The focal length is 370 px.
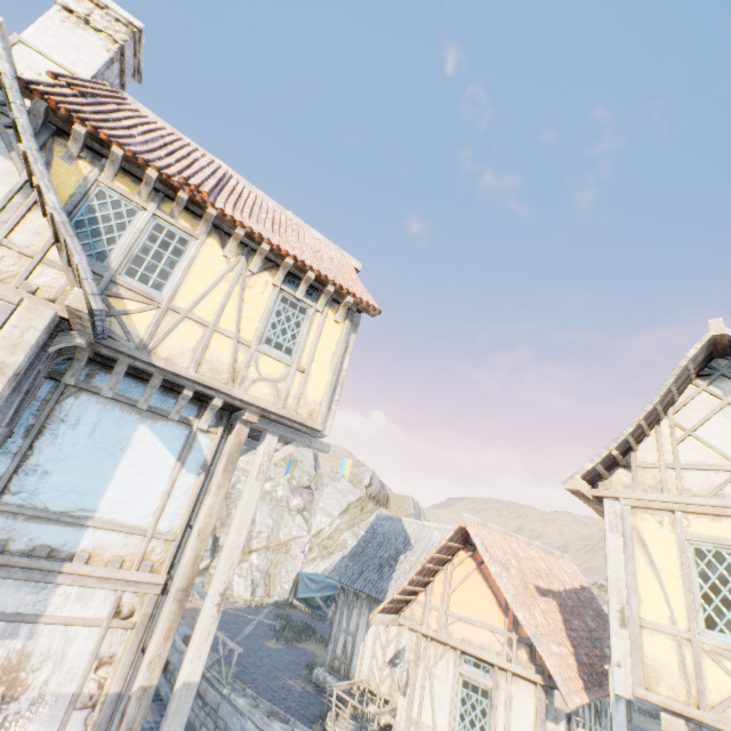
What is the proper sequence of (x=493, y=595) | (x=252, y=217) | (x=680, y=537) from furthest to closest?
(x=493, y=595) > (x=252, y=217) > (x=680, y=537)

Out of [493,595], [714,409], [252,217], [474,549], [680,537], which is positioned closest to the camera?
[680,537]

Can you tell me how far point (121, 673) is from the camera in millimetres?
5176

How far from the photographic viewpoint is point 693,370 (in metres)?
6.83

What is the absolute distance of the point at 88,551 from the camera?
5.27 metres

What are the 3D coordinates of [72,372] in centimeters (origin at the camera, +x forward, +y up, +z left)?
(549, -11, 440)

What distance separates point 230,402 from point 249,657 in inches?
548

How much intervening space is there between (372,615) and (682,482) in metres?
8.03

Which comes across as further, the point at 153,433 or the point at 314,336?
the point at 314,336

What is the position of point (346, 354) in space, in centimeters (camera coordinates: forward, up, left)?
(821, 24, 42)

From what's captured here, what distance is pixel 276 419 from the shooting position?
6.91m

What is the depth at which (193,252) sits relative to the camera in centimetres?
647

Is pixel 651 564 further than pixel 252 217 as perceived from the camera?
No

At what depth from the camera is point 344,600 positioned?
14.9 meters

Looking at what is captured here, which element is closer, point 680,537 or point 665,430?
point 680,537

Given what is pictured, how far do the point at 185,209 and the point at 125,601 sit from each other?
6.41 metres

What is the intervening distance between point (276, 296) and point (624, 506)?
777 cm

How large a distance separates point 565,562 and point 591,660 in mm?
5706

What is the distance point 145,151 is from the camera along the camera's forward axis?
655 centimetres

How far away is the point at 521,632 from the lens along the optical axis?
27.9 feet

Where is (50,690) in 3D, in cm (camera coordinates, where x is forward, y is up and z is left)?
(476, -423, 410)

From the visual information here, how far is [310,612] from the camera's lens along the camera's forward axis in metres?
24.2

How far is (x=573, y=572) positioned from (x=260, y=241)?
623 inches
